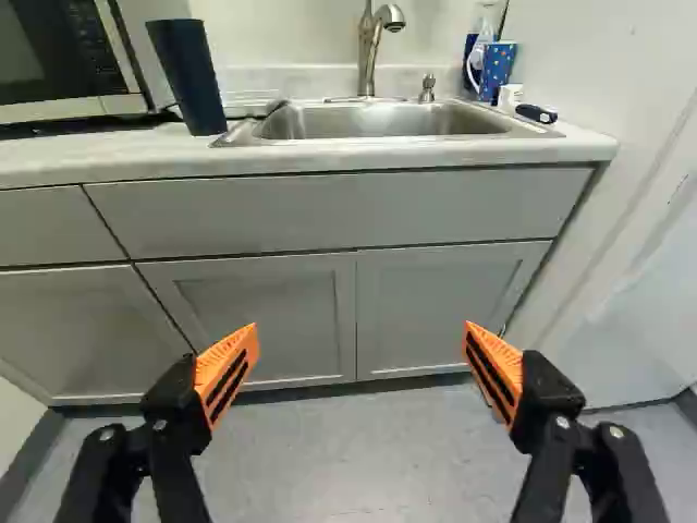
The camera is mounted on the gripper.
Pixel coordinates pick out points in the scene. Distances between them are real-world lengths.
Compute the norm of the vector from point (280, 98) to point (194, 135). My estimate is 43.5 cm.
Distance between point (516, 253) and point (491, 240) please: approx 9.2 cm
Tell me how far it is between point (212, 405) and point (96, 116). 72.8 cm or so.
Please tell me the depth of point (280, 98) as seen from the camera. About 82.5 cm from the camera.
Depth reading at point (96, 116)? It's about 52.1 cm away.
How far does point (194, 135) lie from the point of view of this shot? It's about 50.6 cm away.
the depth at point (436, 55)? About 85.0 cm.
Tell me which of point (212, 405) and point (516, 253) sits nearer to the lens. It's point (212, 405).
